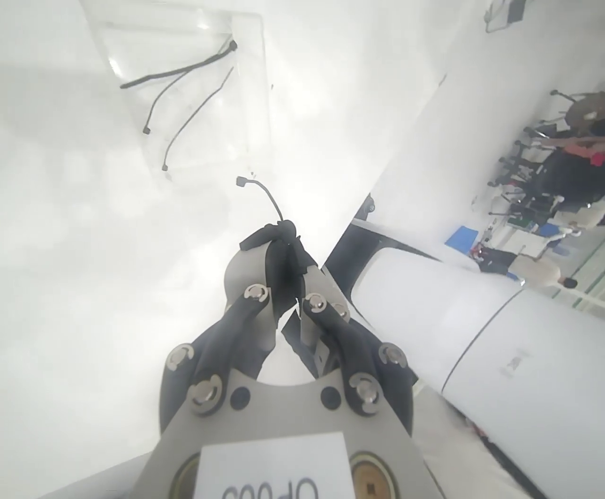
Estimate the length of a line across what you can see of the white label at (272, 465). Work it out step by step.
Actual size ≈ 3.3 cm
Edges: (199, 465), (349, 465)
Size in pixels = 349 - 199 = 150 px
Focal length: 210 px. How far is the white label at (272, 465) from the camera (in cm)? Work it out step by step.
Depth = focal length · actual size / size in pixels = 210 · 3.3 / 150 = 4.6 cm
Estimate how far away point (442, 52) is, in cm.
29.5
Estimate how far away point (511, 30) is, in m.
1.540
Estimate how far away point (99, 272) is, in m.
0.185
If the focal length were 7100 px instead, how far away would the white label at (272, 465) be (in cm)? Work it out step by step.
Depth = focal length · actual size / size in pixels = 7100 · 3.3 / 150 = 156.2 cm
